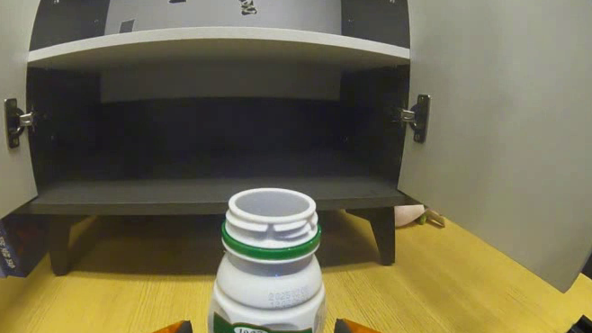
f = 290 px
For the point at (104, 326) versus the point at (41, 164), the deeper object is the point at (41, 164).
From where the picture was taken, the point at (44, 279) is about 11 centimeters away.
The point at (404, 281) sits 15 centimeters from the camera.
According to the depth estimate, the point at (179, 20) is 26 centimeters from the camera.
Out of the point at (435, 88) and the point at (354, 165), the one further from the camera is the point at (354, 165).
